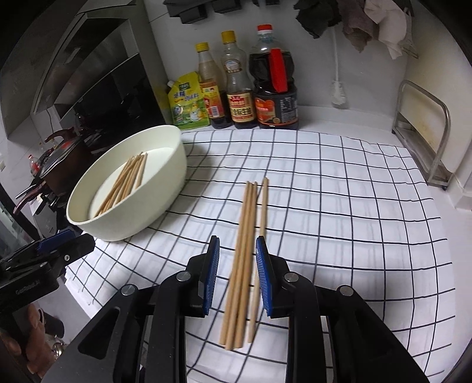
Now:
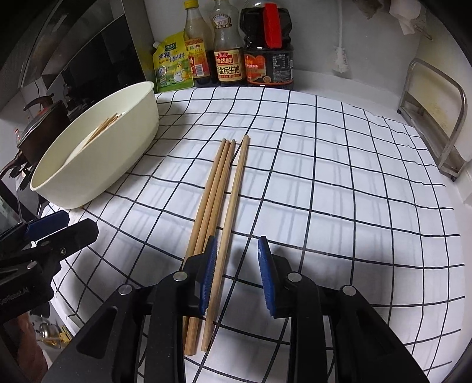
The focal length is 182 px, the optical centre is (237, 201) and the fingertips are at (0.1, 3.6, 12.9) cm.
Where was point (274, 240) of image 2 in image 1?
[294, 259]
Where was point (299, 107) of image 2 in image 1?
[306, 147]
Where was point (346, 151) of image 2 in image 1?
[346, 183]
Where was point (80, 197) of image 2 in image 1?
[124, 232]
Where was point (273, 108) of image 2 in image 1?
[284, 149]
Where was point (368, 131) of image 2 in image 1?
[364, 161]
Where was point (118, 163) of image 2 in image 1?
[160, 203]
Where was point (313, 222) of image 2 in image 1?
[321, 244]
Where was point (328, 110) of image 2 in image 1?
[330, 147]
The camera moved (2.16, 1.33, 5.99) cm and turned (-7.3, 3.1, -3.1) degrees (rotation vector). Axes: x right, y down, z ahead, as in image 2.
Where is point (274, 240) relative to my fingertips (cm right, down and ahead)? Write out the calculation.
Match in image 1: (294, 259)
Lens distortion: small
Corrected for the turn = (294, 259) rotated by (7.3, -3.1, 3.1) degrees = (279, 236)
Shift in x = 279 - 274 = 5 px, too small to triangulate
Estimated depth ≈ 14.9 cm
Right of the camera ≈ 3.2 cm
Down from the camera ≈ 3.3 cm
From the fingertips = (right, down, depth) - fingertips = (3.2, 3.3, 14.9) - (0.1, 3.6, 12.9) = (3.1, -0.3, 2.0) cm
Between the fingers? no
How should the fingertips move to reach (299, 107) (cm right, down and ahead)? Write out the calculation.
Match in image 1: (306, 147)
Lens distortion: too large to triangulate
Estimated depth ≈ 25.5 cm
Right of the camera ≈ 10.2 cm
Down from the camera ≈ -15.2 cm
From the fingertips = (right, down, depth) - fingertips = (10.2, -15.2, 25.5) - (0.1, 3.6, 12.9) = (10.1, -18.8, 12.6) cm
Between the fingers? no
